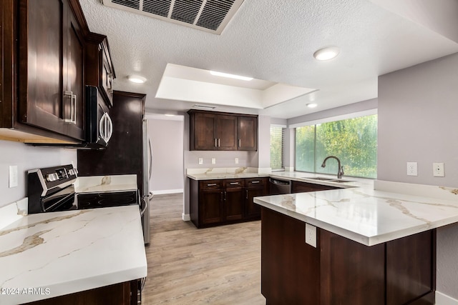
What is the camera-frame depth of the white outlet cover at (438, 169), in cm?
182.8
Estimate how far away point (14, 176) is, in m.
1.234
